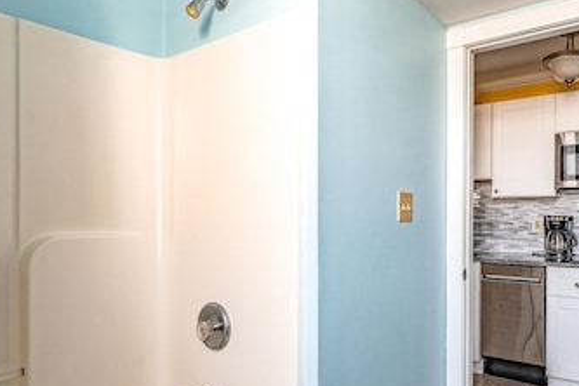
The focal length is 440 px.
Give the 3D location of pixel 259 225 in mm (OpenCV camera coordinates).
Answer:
(-96, 117, 1517)

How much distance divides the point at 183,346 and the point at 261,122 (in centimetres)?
97

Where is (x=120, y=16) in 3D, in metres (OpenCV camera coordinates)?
(-0.67, -0.70, 1.86)

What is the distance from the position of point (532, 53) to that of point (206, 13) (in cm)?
248

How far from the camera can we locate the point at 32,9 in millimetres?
1627

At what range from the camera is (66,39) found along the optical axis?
1680mm

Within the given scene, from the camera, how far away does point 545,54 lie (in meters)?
3.14

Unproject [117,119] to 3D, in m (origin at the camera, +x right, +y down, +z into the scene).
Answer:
(-0.67, -0.28, 1.81)

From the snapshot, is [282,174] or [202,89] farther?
[202,89]

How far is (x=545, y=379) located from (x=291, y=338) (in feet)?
8.26

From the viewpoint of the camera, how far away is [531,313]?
2.99 meters

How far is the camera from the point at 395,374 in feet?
5.74

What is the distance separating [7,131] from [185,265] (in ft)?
2.50

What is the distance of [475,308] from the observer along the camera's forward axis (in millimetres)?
3235

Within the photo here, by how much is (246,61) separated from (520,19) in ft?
4.42

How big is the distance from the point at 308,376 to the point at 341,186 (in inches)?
25.0

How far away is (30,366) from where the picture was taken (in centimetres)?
149

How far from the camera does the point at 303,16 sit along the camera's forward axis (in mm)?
1466

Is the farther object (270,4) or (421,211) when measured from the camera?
(421,211)

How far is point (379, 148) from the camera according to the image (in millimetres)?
1720

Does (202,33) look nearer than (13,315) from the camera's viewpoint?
No
